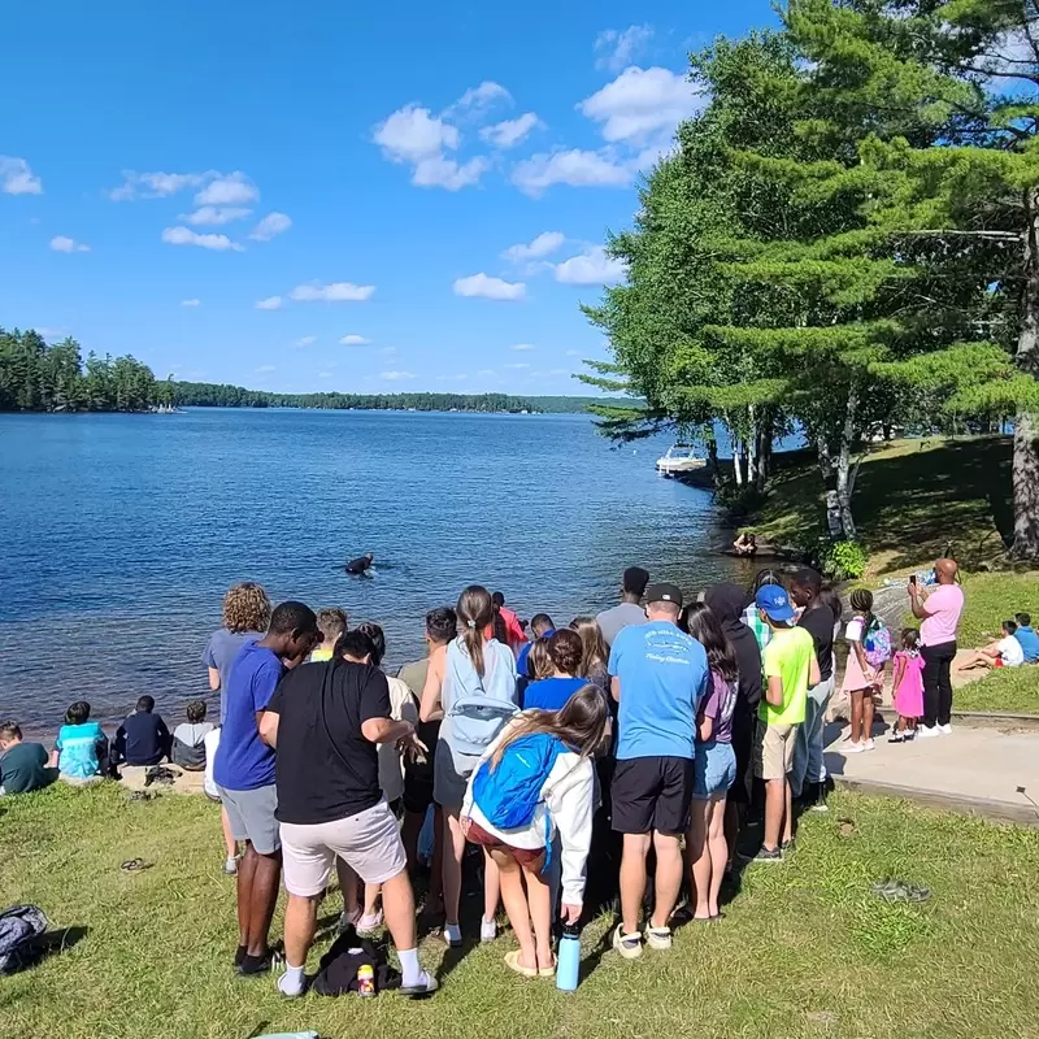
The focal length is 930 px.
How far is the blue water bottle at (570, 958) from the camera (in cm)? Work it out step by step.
Edges: (571, 926), (567, 992)
Physical size ≈ 33.6 cm
Apparent size = √((571 − 567)² + (992 − 926)²) = 66 px
Depth = focal length × physical size / apparent size = 930 × 33.6 / 66 = 473.5 cm
